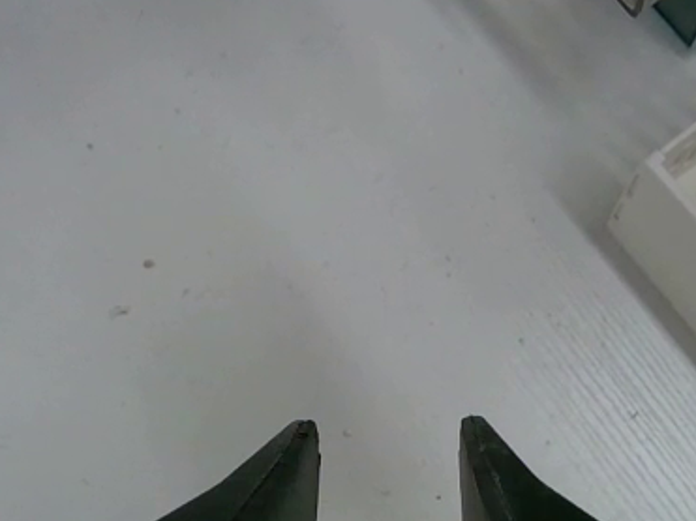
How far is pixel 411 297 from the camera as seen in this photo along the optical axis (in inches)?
13.59

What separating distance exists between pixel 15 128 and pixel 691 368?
354mm

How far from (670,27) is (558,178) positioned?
0.088 m

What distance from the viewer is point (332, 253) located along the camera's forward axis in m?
0.357

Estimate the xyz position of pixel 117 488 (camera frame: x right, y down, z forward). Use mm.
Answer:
(-110, 109, 355)

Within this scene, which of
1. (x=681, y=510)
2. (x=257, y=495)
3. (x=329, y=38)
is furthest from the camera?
(x=329, y=38)

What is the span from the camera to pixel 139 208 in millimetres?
382

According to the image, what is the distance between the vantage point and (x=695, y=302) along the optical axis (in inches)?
11.47

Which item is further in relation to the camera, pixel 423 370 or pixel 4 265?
pixel 4 265

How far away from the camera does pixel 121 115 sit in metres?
0.395

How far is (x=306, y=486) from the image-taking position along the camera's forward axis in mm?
127

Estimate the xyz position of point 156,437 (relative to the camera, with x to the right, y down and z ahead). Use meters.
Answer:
(-0.091, 0.085, 0.356)

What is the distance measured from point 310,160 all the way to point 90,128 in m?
0.117

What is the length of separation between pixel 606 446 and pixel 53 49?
341mm

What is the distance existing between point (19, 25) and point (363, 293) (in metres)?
0.236

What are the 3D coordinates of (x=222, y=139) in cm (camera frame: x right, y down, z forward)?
(-6.1, -5.9, 38.1)

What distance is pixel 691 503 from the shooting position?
30.1 centimetres

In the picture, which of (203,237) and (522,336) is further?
(203,237)

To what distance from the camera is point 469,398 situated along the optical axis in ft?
1.082

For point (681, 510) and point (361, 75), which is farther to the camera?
point (361, 75)

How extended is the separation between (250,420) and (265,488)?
25.1cm

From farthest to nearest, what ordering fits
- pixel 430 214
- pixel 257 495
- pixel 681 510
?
pixel 430 214 > pixel 681 510 > pixel 257 495

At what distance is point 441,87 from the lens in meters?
0.363
